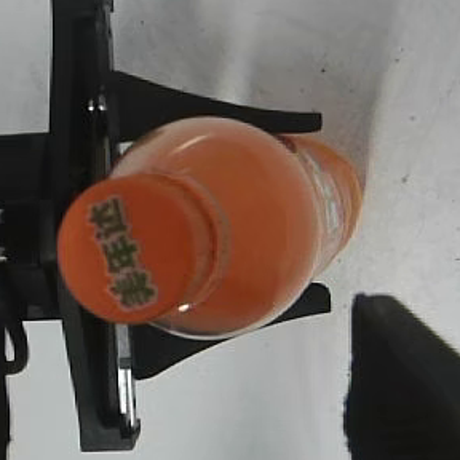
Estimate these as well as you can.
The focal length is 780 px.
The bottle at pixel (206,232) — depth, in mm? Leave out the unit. 154
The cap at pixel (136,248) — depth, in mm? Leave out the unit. 145
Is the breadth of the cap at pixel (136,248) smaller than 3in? Yes
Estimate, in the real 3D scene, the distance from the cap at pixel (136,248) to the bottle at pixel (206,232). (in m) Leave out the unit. 0.016
